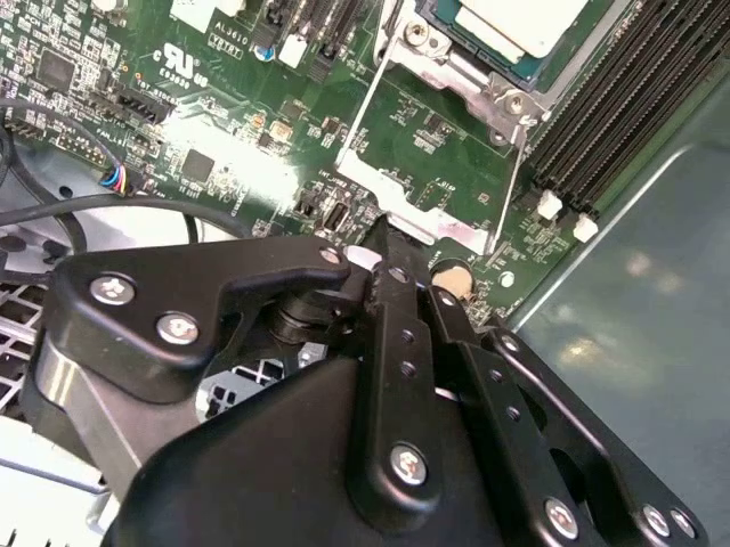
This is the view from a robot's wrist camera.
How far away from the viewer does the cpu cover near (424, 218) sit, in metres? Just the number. 0.200
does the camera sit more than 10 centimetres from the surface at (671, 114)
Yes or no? yes
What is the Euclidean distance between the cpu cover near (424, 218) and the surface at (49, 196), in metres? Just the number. 0.156
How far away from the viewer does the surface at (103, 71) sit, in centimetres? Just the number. 16.5
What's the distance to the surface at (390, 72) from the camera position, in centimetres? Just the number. 17.1
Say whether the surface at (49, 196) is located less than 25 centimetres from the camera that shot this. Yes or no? yes
